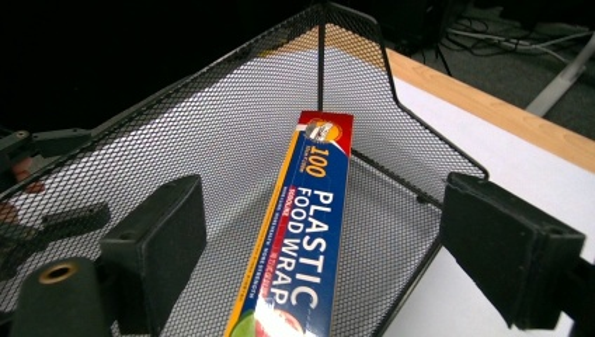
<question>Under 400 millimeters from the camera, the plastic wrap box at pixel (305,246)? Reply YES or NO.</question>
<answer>YES.</answer>
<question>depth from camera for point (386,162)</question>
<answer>305 millimeters.</answer>
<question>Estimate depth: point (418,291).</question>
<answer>261 millimeters.</answer>
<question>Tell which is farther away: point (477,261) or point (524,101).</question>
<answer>Point (524,101).</answer>
